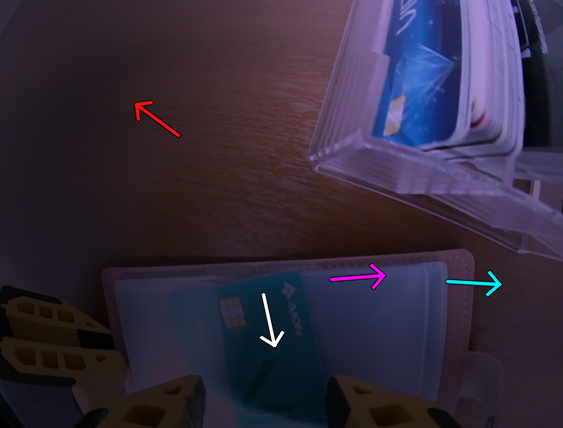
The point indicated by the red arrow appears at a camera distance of 12.4 centimeters.
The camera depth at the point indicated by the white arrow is 10.6 centimeters.
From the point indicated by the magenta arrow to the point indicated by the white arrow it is 4.7 centimeters.
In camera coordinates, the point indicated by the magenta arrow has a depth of 9.8 centimeters.
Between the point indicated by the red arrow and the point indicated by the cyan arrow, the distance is 18.3 centimeters.
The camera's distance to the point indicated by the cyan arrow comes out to 9.0 centimeters.
